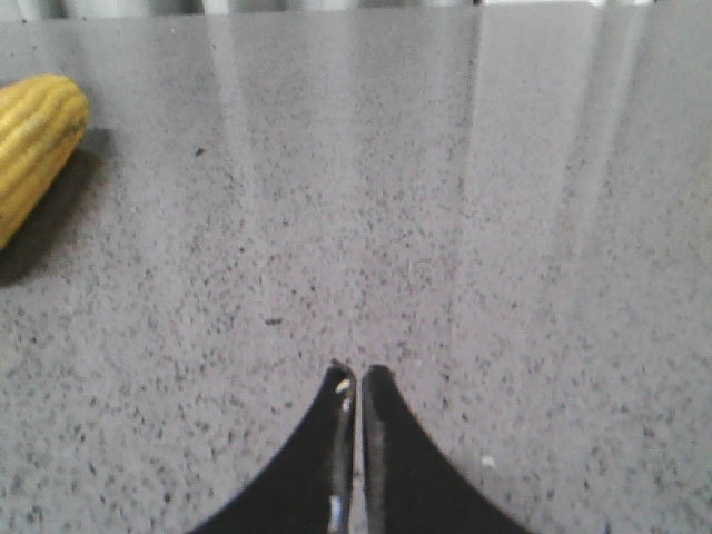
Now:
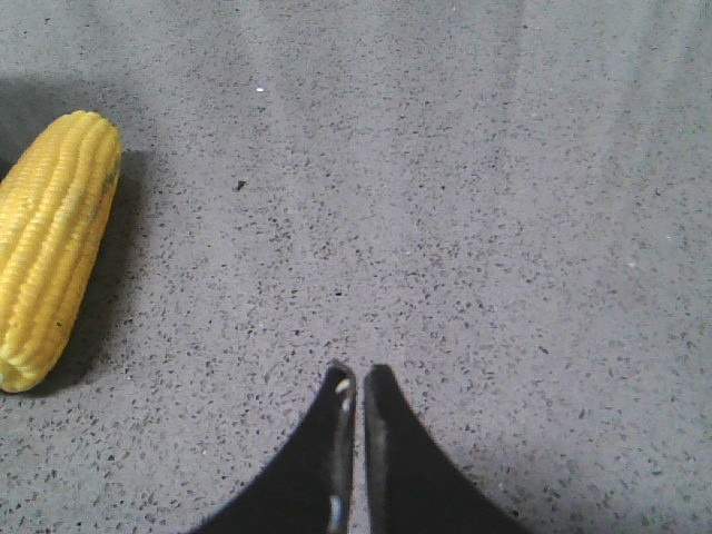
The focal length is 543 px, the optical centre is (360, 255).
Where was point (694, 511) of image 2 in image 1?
[628, 377]
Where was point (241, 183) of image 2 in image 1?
[201, 150]
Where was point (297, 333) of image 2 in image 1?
[243, 250]
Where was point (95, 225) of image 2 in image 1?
[52, 155]
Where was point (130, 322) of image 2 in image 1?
[74, 241]
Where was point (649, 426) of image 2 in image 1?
[581, 316]
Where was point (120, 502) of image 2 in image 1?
[38, 373]
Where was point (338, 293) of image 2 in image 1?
[287, 224]
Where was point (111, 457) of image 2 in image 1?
[35, 339]
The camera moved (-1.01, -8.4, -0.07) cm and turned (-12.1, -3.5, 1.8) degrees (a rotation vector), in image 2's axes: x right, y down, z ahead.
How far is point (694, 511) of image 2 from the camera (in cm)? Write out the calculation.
Match in image 1: (628, 377)
Lens distortion: small
Corrected for the turn = (628, 377) rotated by (12.1, 3.5, -1.8) degrees = (666, 253)
Parallax in y = 253 - 511 = -258 px
Pixels from centre = 253 - 255 = -2 px
Depth = (focal length × move down - pixels from centre × move ahead) / parallax = (543 × (-8.4) - (-2) × (-0.07)) / (-258) = (-4561.2 - 0.14) / (-258) = -4561.34 / (-258) = 17.7 cm
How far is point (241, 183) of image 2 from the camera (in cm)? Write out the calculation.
Match in image 1: (201, 150)
Lens distortion: small
Corrected for the turn = (201, 150) rotated by (12.1, 3.5, -1.8) degrees = (222, 32)
Parallax in y = 32 - 183 = -151 px
Pixels from centre = 32 - 255 = -223 px
Depth = (focal length × move down - pixels from centre × move ahead) / parallax = (543 × (-8.4) - (-223) × (-0.07)) / (-151) = (-4561.2 - 15.61) / (-151) = -4576.81 / (-151) = 30.3 cm
